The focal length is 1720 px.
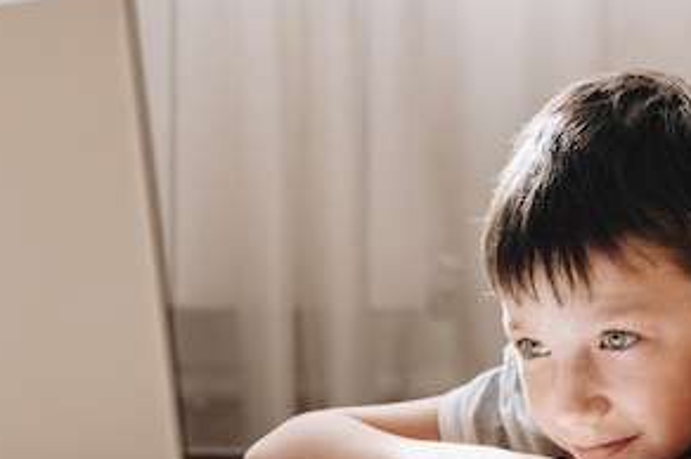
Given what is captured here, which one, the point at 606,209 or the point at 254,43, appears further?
the point at 254,43

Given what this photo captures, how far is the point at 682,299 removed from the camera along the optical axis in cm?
114

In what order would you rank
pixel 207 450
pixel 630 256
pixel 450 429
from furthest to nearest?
pixel 207 450, pixel 450 429, pixel 630 256

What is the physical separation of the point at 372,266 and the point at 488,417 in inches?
33.5

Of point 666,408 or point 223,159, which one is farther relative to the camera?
point 223,159

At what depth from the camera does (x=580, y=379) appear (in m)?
1.13

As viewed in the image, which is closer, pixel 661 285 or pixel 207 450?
pixel 661 285

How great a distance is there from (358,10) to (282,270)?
1.18 ft

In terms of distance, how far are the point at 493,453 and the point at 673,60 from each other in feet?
4.04

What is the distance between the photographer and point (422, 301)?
228cm

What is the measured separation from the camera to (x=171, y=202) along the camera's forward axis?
217cm

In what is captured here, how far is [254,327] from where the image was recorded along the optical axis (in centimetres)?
218

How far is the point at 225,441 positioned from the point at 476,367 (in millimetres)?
346

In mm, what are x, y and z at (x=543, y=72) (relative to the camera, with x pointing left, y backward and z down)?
(-269, -2341, -214)

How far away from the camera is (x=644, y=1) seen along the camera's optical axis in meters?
2.41

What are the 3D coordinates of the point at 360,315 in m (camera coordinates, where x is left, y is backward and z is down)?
(-0.02, -2.21, 0.11)

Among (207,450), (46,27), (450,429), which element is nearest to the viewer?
(46,27)

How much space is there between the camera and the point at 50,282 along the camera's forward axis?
633 mm

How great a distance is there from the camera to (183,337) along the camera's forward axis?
86.4 inches

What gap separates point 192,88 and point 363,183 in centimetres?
25

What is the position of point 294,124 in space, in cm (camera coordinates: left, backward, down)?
(7, -223, -14)

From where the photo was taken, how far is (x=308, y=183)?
2241 mm

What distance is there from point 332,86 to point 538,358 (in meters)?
1.11
